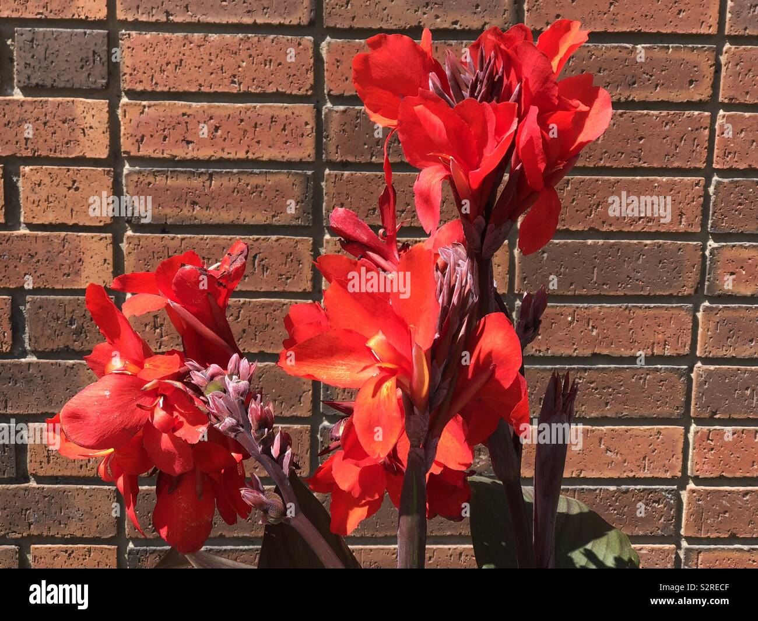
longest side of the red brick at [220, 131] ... 21.7 cm
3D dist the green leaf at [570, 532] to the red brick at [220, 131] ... 60.2 cm
